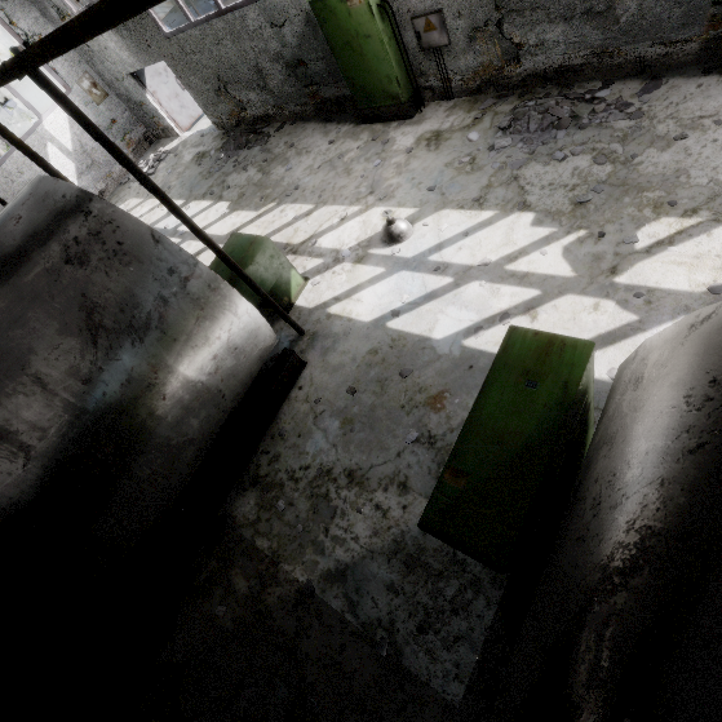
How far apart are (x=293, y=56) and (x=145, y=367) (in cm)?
883

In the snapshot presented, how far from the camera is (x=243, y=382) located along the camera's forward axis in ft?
18.9

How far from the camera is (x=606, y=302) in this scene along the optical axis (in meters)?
4.99

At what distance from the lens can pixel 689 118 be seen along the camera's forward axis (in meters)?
5.77

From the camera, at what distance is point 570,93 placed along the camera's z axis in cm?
682

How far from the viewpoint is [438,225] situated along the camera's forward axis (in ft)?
22.9

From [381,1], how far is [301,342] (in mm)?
6289

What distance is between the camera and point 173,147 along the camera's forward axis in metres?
14.8

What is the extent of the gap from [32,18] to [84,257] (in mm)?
14530

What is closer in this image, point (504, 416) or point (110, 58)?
point (504, 416)

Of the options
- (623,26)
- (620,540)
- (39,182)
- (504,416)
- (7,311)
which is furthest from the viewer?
(623,26)

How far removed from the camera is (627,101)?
643cm

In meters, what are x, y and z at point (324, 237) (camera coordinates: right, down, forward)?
(-0.71, -2.45, 8.25)

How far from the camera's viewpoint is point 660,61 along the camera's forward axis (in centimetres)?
634

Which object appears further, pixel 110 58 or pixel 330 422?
pixel 110 58

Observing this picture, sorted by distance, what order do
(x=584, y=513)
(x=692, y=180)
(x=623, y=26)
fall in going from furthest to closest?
(x=623, y=26), (x=692, y=180), (x=584, y=513)

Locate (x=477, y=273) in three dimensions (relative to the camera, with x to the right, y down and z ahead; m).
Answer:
(1.72, -1.30, 6.11)

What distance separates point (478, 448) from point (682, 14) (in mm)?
7426

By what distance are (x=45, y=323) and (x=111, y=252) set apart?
0.94 metres

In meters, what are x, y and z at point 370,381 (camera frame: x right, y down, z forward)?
(0.14, 0.30, 6.01)

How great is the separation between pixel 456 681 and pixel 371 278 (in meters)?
5.54

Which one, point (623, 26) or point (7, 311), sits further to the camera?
point (623, 26)

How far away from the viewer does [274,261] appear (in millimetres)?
7169
